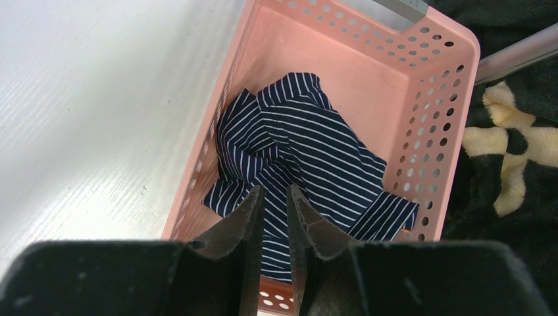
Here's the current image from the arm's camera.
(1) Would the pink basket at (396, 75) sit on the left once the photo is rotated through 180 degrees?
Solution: yes
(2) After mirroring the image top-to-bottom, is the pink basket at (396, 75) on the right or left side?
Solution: right
